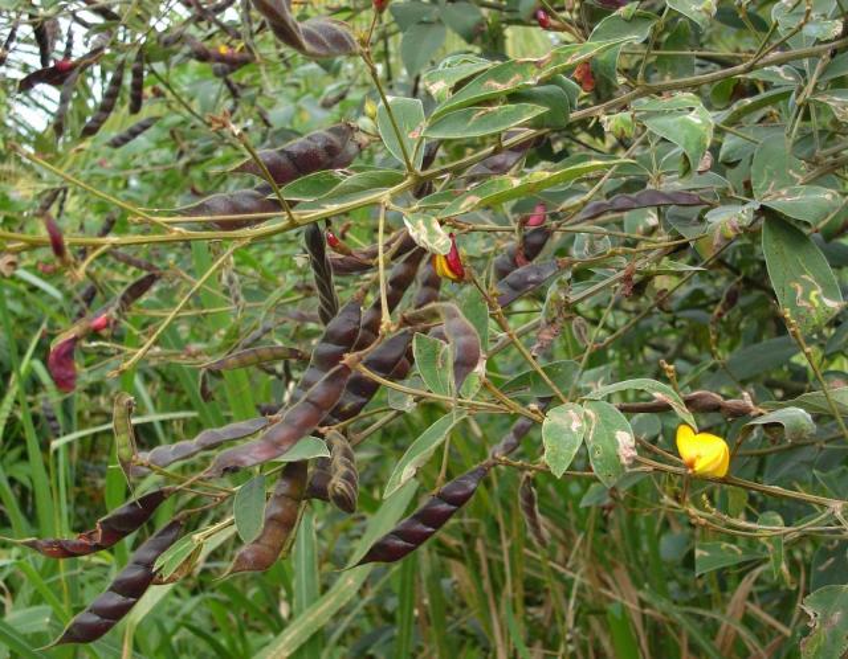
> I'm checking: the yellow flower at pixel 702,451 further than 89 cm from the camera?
No.
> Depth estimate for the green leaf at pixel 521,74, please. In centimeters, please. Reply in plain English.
I'd say 58.3 cm.
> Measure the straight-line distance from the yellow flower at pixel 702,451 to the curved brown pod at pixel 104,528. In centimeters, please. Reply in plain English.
Around 20.3 cm.
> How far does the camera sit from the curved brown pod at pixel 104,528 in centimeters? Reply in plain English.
60.5 cm or so.
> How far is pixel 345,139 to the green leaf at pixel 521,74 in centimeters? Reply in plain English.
That's roughly 8.0 cm.
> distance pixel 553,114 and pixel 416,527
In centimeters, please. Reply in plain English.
They're about 15.0 cm apart.
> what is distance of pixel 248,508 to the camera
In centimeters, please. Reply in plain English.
About 57.5 cm from the camera.
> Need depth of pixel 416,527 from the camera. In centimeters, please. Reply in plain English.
62.2 cm.
